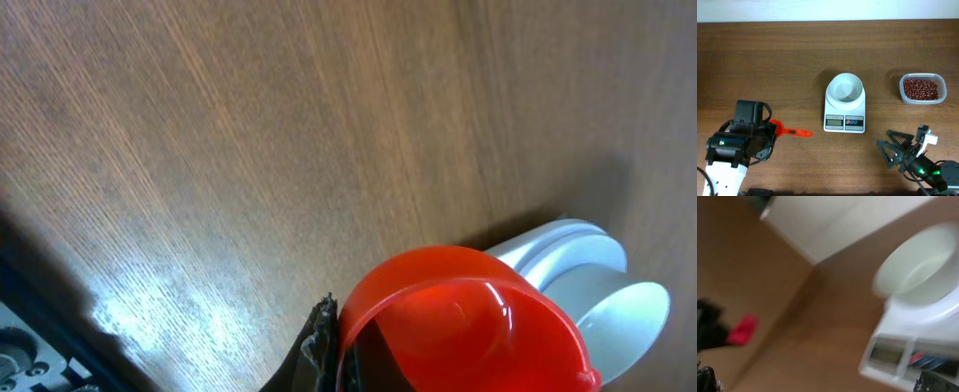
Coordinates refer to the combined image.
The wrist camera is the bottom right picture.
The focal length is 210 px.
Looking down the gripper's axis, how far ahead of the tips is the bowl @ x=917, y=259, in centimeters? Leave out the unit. 25.5
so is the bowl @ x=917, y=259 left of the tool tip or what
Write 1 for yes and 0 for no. 0
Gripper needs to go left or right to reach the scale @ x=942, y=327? right
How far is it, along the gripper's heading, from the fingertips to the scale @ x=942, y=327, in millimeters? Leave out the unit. 144
